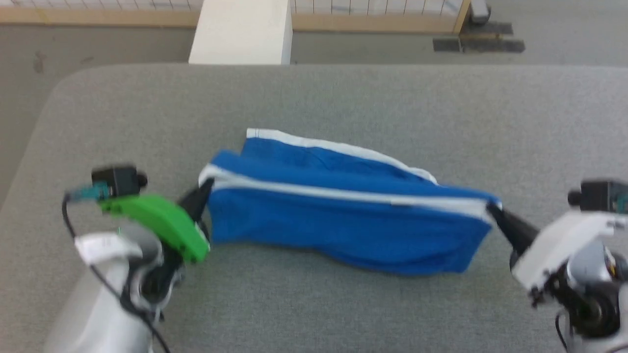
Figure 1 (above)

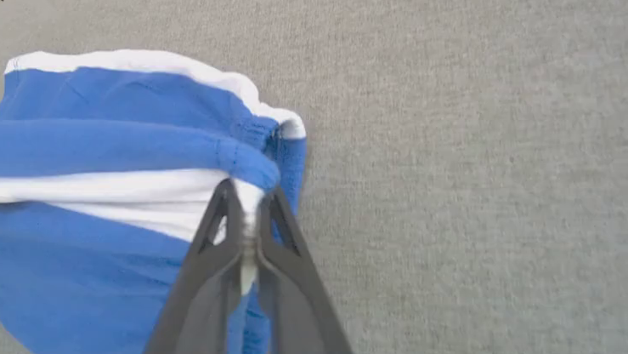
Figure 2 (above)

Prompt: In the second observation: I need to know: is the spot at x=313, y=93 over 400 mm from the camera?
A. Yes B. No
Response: B

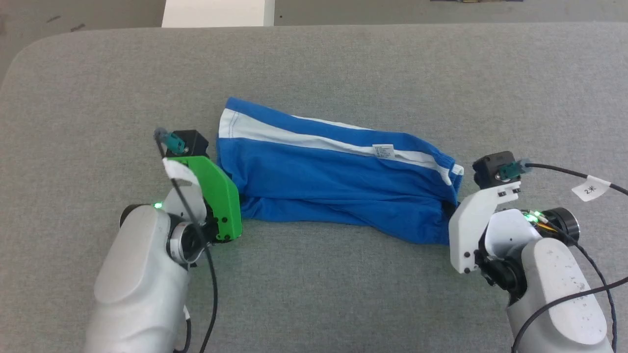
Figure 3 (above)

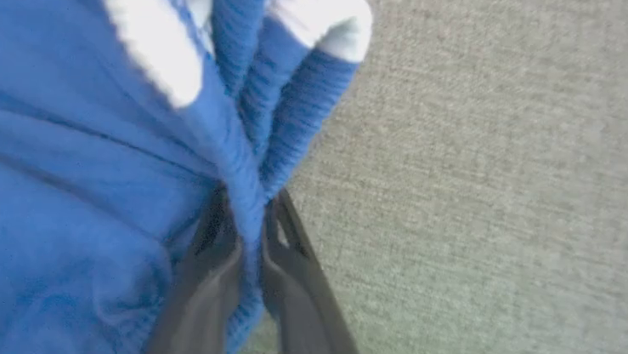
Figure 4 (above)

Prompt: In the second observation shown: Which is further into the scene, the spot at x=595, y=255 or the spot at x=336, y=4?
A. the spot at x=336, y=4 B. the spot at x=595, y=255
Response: A

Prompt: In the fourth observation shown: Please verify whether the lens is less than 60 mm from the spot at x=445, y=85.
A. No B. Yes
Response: A

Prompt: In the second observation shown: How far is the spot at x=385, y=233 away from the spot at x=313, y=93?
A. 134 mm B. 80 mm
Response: B

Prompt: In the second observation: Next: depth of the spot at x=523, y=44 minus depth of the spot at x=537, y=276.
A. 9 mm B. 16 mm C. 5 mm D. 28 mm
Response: D

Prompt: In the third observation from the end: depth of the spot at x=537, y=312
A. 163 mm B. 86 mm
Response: A

